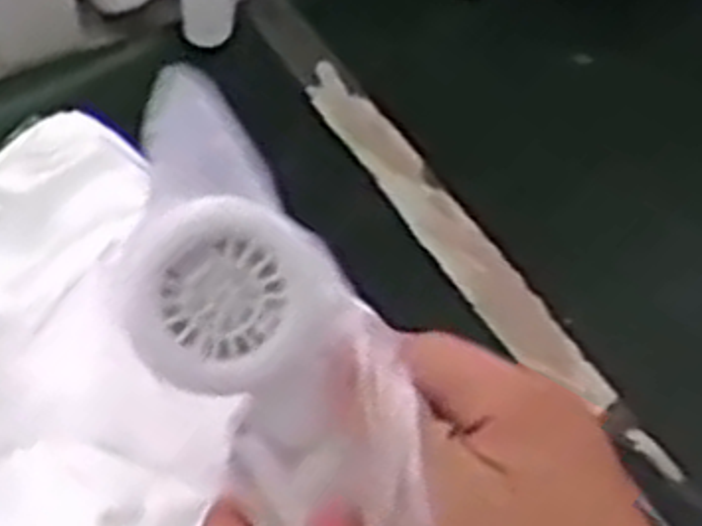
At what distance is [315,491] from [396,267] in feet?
0.78

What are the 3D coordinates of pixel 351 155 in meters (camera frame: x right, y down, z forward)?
(0.000, -0.052, 0.691)

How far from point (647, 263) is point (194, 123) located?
13.46 inches

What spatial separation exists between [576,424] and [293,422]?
8.7cm

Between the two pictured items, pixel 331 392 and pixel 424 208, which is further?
pixel 424 208

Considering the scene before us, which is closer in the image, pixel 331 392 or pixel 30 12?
pixel 331 392

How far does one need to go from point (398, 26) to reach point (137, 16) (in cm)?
13.2

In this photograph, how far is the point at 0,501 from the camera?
0.52 meters

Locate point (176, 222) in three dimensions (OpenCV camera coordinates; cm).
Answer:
(-5.0, -1.2, 41.2)

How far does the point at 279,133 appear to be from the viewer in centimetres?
69.5

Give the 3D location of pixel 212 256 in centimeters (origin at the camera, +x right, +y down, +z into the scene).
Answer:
(-3.9, -0.2, 41.1)

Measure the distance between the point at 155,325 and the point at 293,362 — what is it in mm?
42

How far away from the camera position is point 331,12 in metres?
0.74

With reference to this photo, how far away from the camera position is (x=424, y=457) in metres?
0.41

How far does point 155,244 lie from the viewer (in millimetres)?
411

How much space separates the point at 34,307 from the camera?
55.2cm

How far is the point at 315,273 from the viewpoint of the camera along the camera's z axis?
42.5cm

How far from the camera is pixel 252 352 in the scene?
0.42 meters

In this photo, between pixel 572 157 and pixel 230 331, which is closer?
pixel 230 331

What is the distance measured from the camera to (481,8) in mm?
754

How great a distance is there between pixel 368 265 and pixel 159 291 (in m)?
0.26
